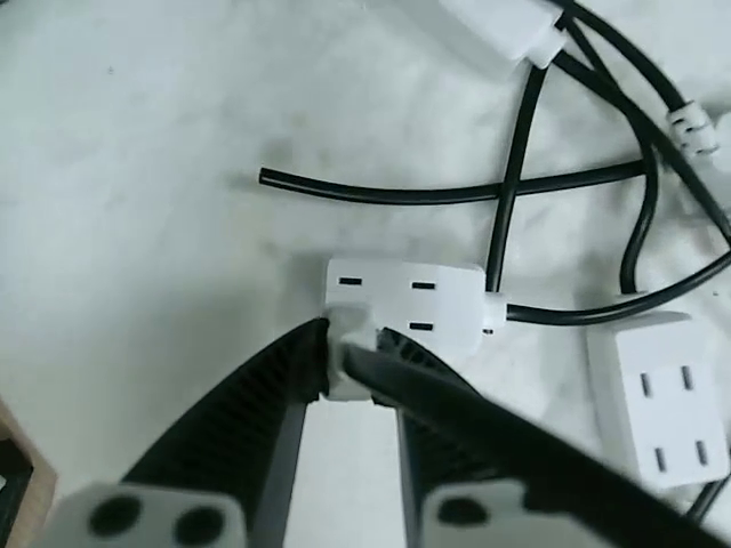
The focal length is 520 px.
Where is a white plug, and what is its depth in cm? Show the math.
Position in the image: (660, 422)
Endpoints: (638, 316), (674, 487)
Size in pixels = √((674 − 638)² + (487 − 316)²) = 175 px
True size ≈ 5.3 cm
Distance = focal length × true size ÷ size in pixels = 520 × 5.3 ÷ 175 = 15.7 cm
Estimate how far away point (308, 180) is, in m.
0.181
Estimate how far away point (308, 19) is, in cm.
19.2
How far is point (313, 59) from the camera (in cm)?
19.0
